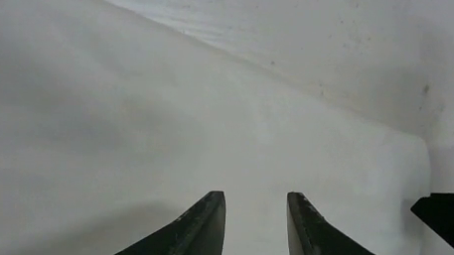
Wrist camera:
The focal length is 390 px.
### how far till the fingertips are even with the thin white fabric garment at (99,120)
Answer in meters. Format: JSON
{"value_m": 0.03}

### does the gripper need to shift left to line up with the thin white fabric garment at (99,120)
Format: JSON
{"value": true}

